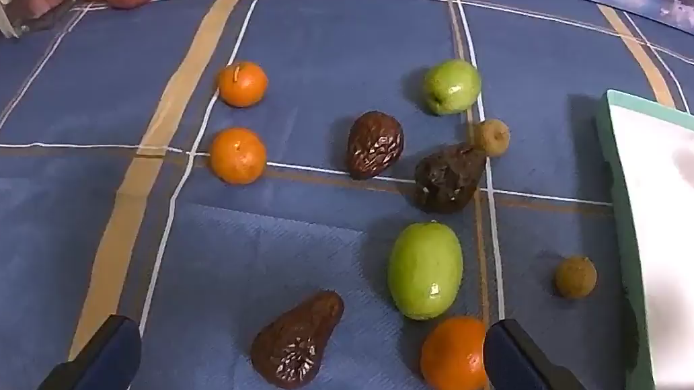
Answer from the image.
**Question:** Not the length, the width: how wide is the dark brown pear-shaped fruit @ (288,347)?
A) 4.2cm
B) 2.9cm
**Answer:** B) 2.9cm

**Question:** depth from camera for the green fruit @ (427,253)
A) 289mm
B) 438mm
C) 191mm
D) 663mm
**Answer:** C) 191mm

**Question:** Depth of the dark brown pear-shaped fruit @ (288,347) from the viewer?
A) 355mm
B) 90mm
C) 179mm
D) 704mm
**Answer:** C) 179mm

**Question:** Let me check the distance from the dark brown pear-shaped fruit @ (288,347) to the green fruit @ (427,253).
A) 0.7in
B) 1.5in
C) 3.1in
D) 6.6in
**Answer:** C) 3.1in

